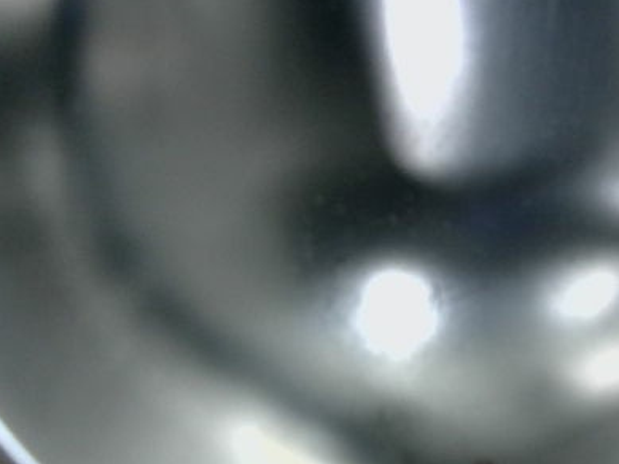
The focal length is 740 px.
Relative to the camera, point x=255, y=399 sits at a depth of 0.137 meters.
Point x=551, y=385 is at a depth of 0.139 meters.
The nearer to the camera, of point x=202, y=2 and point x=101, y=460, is point x=101, y=460.
